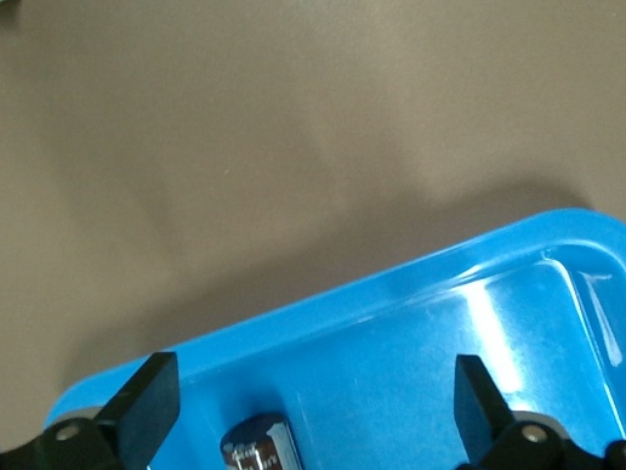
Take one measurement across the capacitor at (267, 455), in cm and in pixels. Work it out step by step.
Real span: about 3.0 cm
Edges: (227, 468), (295, 447)
Span in the image = sqrt((295 - 227)^2 + (468 - 447)^2) = 71 px
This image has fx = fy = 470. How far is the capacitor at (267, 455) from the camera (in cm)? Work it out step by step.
Distance from the camera = focal length * real span / span in the image = 470 * 3.0 / 71 = 19.9 cm
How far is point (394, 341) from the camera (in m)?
0.21
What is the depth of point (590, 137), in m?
0.20
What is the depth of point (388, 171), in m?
0.21
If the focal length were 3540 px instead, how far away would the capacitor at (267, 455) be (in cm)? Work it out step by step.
Distance from the camera = focal length * real span / span in the image = 3540 * 3.0 / 71 = 149.6 cm
